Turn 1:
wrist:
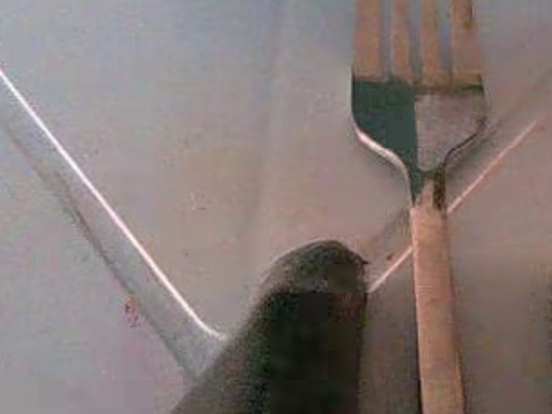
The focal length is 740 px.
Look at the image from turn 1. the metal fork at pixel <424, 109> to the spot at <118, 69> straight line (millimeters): 57
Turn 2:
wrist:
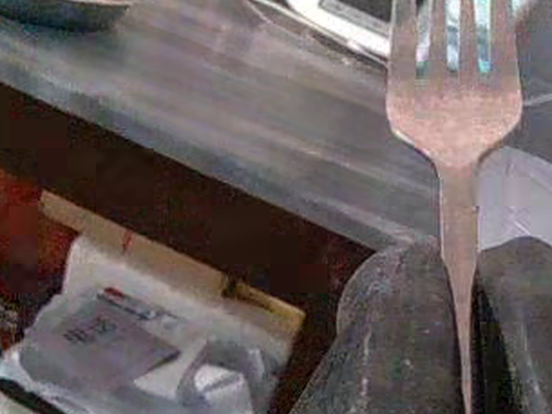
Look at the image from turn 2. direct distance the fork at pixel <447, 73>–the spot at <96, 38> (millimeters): 495
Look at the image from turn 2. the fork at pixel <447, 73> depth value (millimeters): 127
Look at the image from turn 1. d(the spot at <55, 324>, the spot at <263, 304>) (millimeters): 34
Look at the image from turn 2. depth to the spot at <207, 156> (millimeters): 463
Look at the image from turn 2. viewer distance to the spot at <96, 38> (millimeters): 583
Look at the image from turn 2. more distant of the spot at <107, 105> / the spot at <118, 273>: spot at <118, 273>
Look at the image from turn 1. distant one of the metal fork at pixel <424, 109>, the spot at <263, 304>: metal fork at pixel <424, 109>
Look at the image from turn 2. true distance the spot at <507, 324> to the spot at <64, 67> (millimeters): 476
